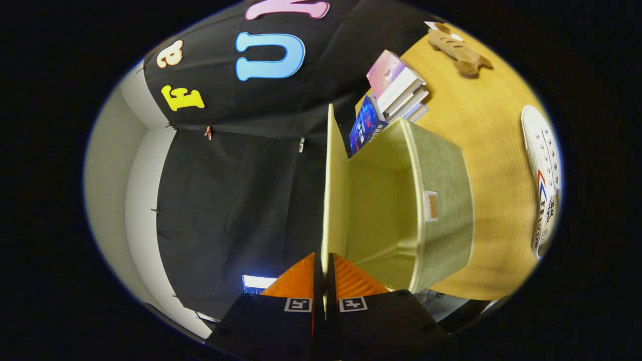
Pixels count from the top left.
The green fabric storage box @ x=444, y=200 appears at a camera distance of 18 centimeters.
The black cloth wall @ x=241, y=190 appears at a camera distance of 95 centimeters.
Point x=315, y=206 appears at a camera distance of 104 centimeters.
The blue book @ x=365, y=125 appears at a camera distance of 54 centimeters.
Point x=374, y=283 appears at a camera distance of 8 centimeters.
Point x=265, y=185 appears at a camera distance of 100 centimeters.
